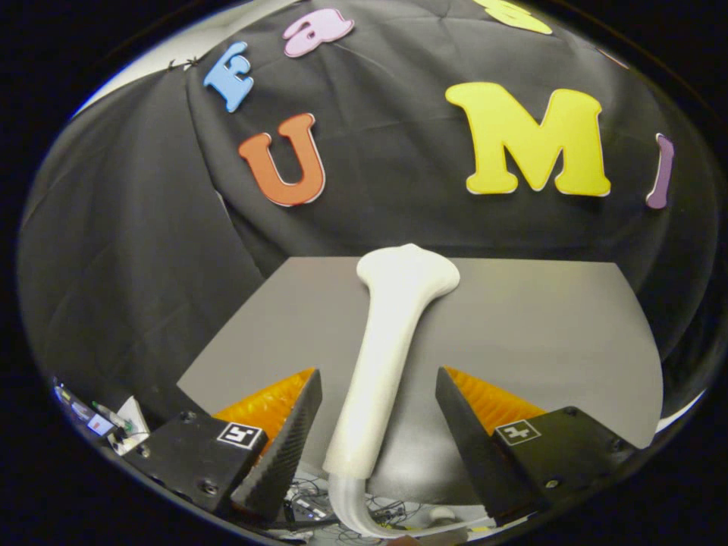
What's the camera's distance to pixel (321, 373) in centimeters? Return JSON.
Answer: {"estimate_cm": 20.7}
Say the depth of pixel (448, 180). In centimeters, please. Return JSON.
Answer: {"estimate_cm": 47.5}
which is nearer, pixel (192, 303) or pixel (412, 187)
Return JSON.
Answer: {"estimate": "pixel (412, 187)"}
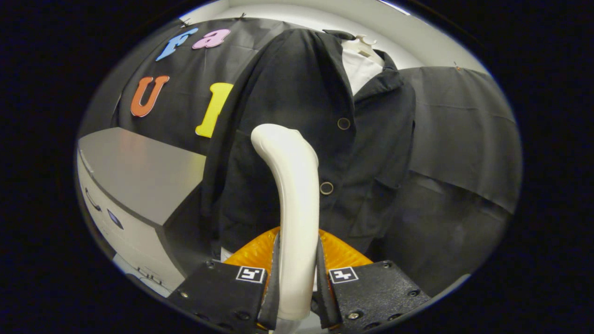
What's the camera's distance to pixel (403, 198) in centimeters? Return JSON.
Answer: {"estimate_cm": 50.8}
Say the depth of pixel (223, 125). In centimeters, please. Return JSON.
Answer: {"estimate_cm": 20.7}
which is nearer, pixel (198, 147) or pixel (264, 224)
Return JSON.
Answer: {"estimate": "pixel (264, 224)"}
